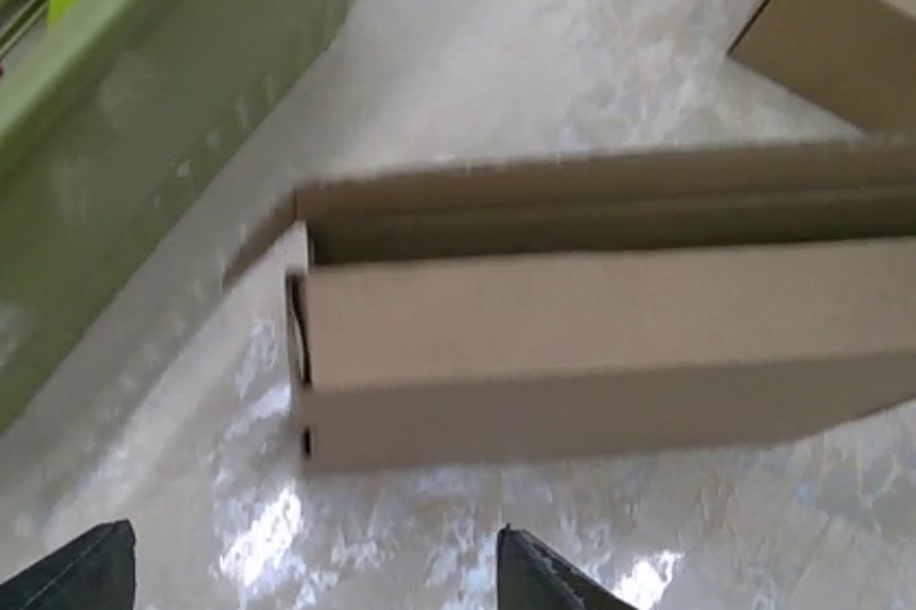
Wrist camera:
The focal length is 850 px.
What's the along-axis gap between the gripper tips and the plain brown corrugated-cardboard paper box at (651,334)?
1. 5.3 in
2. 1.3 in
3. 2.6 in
3
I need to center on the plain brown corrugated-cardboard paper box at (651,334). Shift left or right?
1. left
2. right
2
